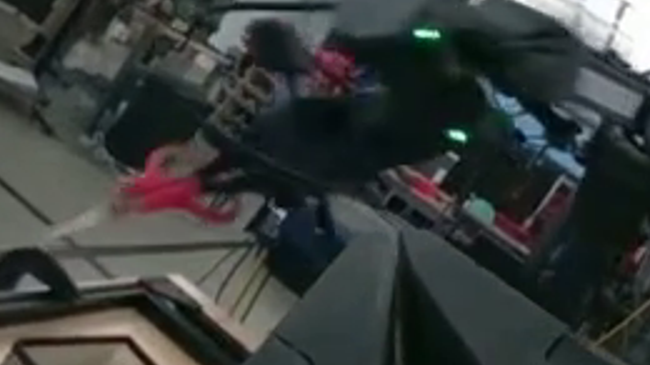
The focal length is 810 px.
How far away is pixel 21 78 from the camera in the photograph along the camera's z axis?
4719 mm

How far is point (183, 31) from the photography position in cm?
471.9

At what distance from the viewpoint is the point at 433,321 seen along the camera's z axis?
0.084m

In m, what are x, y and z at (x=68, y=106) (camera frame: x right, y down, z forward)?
(-1.501, -0.450, 4.721)

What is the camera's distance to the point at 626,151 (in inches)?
28.09

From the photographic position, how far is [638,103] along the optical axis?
28.18 inches

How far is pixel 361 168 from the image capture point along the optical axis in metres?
0.551

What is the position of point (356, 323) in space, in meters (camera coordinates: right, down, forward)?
(0.003, 0.013, 0.078)

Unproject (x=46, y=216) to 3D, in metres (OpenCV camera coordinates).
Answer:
(-1.226, 0.145, 3.575)

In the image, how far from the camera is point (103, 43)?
466.0 cm

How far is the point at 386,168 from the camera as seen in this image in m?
0.548

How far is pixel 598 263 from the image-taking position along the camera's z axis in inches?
28.87
